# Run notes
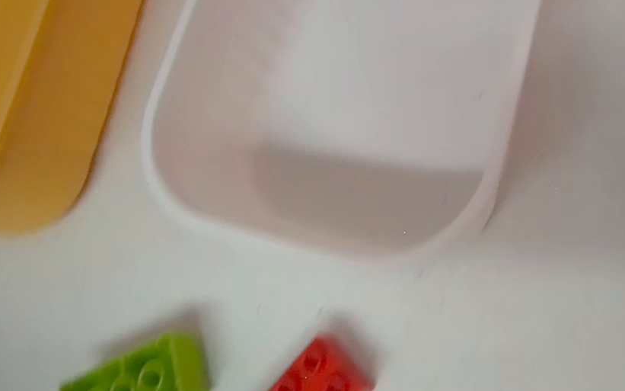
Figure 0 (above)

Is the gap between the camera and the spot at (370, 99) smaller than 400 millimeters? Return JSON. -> {"answer": true}
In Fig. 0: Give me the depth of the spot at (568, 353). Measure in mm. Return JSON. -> {"answer_mm": 205}
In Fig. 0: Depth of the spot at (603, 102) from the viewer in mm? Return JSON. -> {"answer_mm": 224}
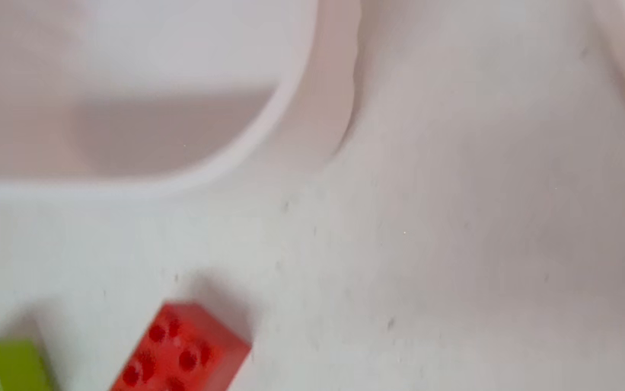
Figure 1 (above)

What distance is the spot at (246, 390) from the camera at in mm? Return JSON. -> {"answer_mm": 211}
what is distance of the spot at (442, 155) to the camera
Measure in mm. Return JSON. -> {"answer_mm": 194}
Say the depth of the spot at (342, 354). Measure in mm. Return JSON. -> {"answer_mm": 197}
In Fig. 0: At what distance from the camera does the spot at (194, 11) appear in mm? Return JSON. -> {"answer_mm": 261}
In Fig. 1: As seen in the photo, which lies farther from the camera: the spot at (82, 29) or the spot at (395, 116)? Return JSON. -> {"answer": "spot at (82, 29)"}
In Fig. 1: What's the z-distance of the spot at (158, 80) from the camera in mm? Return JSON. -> {"answer_mm": 254}
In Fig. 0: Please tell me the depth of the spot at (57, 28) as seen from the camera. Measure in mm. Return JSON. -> {"answer_mm": 314}
